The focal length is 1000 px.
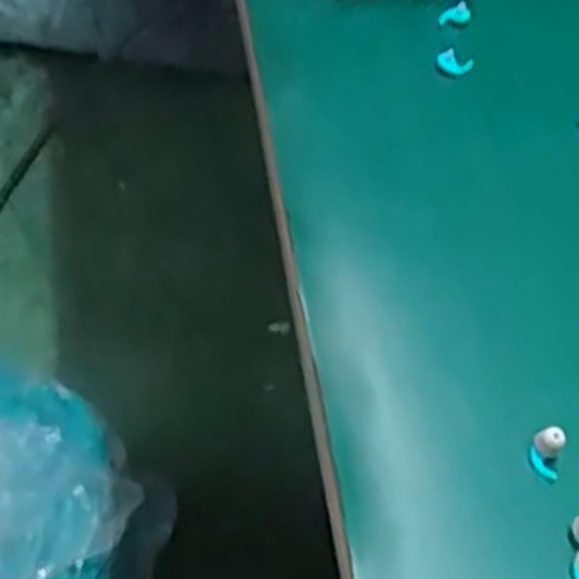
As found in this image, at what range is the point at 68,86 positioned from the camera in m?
1.466

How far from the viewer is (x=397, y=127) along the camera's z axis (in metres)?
0.500

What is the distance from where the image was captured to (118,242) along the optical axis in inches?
67.08

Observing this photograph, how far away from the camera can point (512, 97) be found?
0.531 metres

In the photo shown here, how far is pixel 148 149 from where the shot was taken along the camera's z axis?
1591mm

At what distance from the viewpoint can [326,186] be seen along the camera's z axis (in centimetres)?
46.9

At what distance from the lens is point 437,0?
1.840 feet

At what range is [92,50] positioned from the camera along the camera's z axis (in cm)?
157.7
